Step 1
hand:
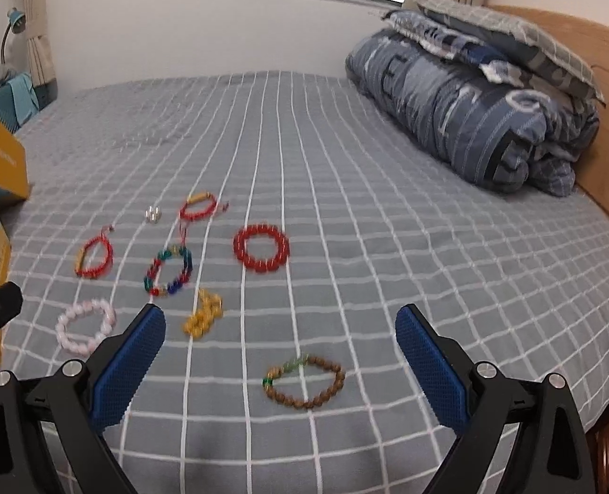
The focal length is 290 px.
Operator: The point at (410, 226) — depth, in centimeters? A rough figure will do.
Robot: 40
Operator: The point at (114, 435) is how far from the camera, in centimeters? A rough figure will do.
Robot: 16
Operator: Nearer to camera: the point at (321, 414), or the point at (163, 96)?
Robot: point at (321, 414)
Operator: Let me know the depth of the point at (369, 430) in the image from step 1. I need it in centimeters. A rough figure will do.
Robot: 19
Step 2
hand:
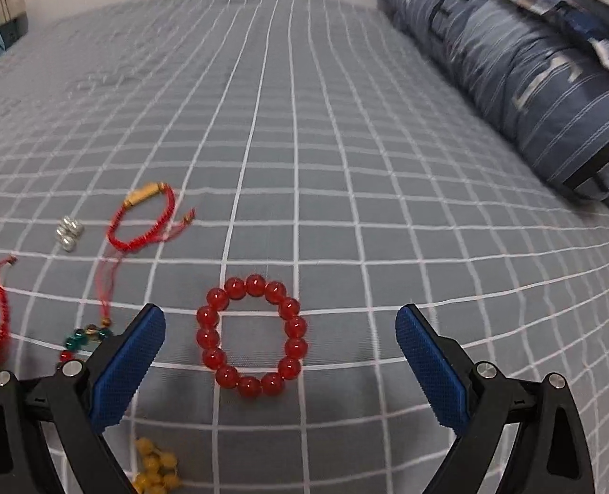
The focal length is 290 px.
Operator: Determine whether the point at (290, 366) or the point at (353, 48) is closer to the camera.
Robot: point at (290, 366)
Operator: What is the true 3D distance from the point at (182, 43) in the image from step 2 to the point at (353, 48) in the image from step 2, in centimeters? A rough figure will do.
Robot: 39
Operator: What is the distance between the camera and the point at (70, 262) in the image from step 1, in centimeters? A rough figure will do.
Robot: 28
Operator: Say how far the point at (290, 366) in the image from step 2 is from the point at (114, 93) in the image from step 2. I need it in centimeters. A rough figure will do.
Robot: 46
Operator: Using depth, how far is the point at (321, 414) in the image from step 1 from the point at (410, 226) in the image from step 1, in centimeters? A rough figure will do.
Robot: 29
